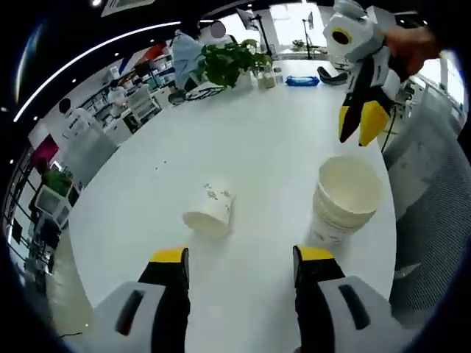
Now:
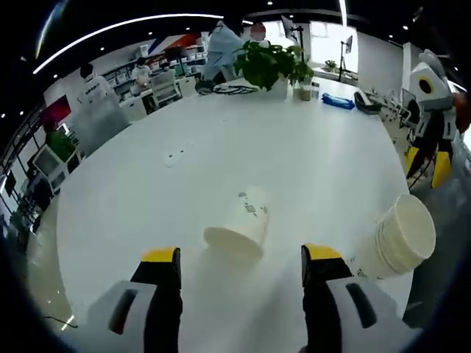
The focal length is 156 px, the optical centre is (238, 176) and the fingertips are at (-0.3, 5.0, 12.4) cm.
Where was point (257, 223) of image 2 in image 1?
[218, 205]
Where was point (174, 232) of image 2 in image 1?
[169, 232]
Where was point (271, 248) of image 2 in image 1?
[239, 227]
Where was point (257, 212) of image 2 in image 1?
[218, 196]
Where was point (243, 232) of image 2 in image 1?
[207, 212]
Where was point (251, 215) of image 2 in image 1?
[212, 199]
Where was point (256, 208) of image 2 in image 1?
[216, 193]
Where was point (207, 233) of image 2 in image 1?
[185, 218]
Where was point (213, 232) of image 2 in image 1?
[188, 216]
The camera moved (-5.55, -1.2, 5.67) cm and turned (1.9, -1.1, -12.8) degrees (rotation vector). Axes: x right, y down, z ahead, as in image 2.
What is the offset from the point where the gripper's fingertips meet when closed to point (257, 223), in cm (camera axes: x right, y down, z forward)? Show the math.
In image 1: (218, 205)
Lens distortion: small
With the camera's turn undone = (218, 205) rotated by (-1.9, 1.1, 12.8) degrees = (214, 205)
Parallax in x = 214 - 257 = -43 px
Pixels from centre = 214 - 238 = -24 px
Depth = (focal length × move right - pixels from centre × move ahead) / parallax = (156 × (-5.55) - (-24) × 5.67) / (-43) = (-865.8 - (-136.08)) / (-43) = -729.72 / (-43) = 17.0 cm
Right of the camera ≈ 2.1 cm
Down from the camera ≈ 5.3 cm
Offset = (right, down, depth) - fingertips = (2.1, 5.3, 17.0) - (-0.3, 5.0, 12.4) = (2.4, 0.3, 4.6) cm
Is that point where the fingertips would close? no
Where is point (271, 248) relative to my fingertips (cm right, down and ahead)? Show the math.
In image 1: (239, 227)
Lens distortion: too large to triangulate
Depth by eye ≈ 19.5 cm
Right of the camera ≈ 4.4 cm
Down from the camera ≈ 10.0 cm
Offset = (right, down, depth) - fingertips = (4.4, 10.0, 19.5) - (-0.3, 5.0, 12.4) = (4.7, 5.0, 7.1) cm
Is that point where the fingertips would close? no
